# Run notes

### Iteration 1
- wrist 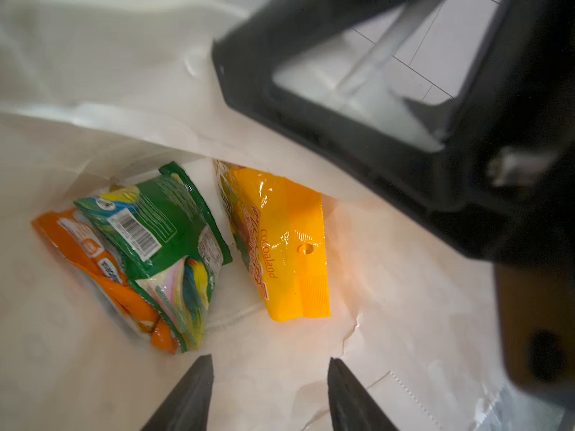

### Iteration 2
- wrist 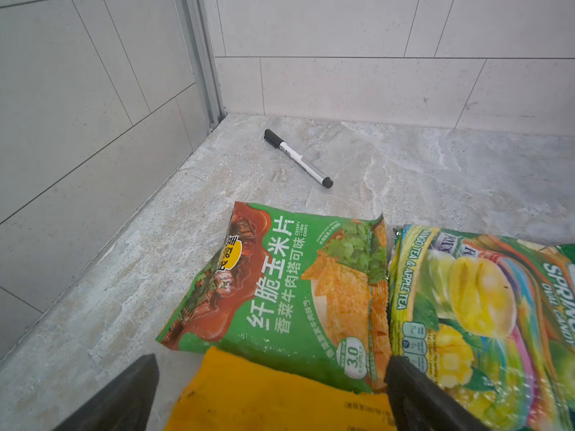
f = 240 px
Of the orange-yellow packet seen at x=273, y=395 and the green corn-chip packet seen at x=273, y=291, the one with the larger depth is the green corn-chip packet.
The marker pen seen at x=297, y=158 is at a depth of 12.1 in.
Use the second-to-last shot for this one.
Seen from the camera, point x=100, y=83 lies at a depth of 2.6 in.
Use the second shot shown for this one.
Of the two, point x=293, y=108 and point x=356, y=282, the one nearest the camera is point x=356, y=282.
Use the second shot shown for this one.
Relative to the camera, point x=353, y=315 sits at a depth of 6.0 in.
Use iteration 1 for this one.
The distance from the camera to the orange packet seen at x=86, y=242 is 5.9 in.
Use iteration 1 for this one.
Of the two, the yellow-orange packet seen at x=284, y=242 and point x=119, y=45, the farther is the yellow-orange packet seen at x=284, y=242.
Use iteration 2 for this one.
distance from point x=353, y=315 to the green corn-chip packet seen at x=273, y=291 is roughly 2.1 in
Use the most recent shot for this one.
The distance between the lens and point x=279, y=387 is 4.4 in.
